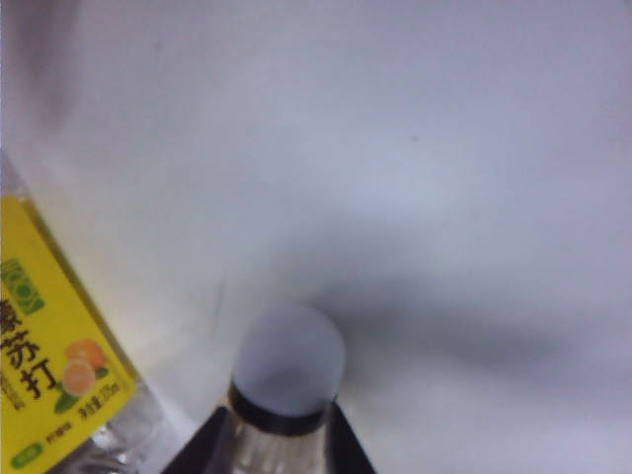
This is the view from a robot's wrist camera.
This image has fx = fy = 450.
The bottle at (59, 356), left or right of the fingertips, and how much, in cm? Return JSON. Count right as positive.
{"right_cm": -7.8}
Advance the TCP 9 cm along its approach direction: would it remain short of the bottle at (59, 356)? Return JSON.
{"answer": false}
